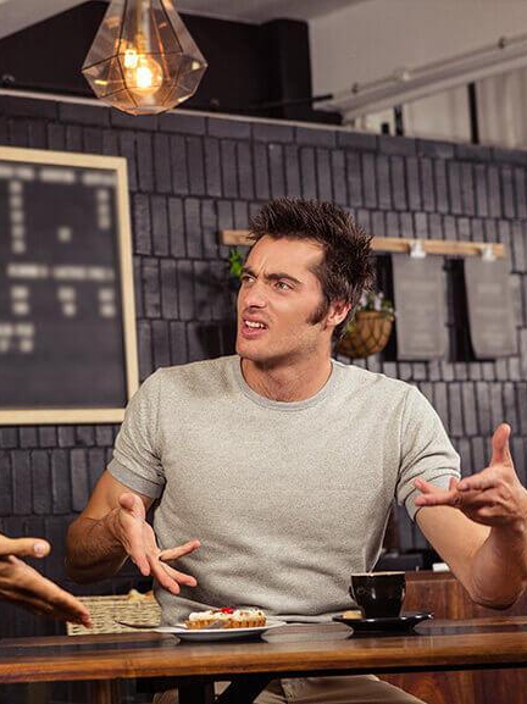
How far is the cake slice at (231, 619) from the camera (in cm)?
229.9
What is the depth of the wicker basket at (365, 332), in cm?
660.5
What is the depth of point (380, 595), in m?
2.338
